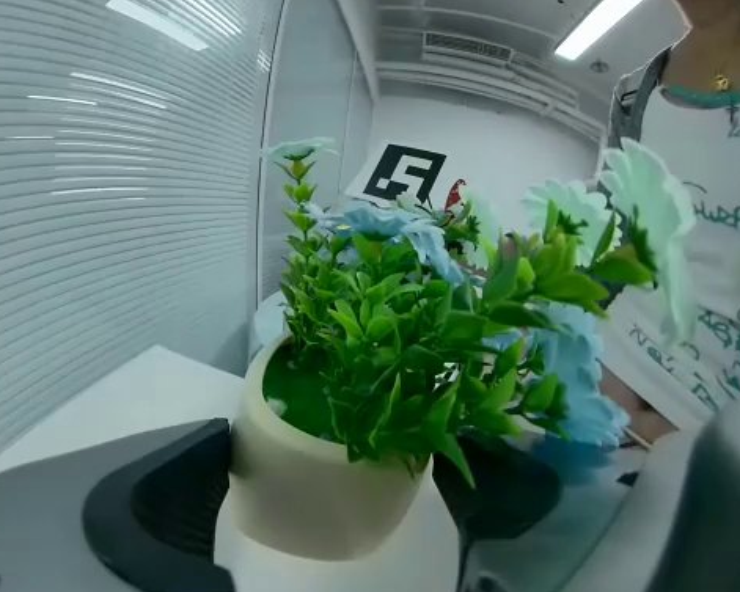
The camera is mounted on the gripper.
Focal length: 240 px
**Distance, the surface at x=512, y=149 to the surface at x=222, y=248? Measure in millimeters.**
3329 mm

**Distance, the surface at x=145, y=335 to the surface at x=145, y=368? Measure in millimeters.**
163 mm

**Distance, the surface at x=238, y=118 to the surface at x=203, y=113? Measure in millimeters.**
145 mm

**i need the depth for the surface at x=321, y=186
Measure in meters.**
1.372 m

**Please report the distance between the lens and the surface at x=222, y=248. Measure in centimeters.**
65.8 cm

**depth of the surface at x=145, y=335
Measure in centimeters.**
41.7 cm

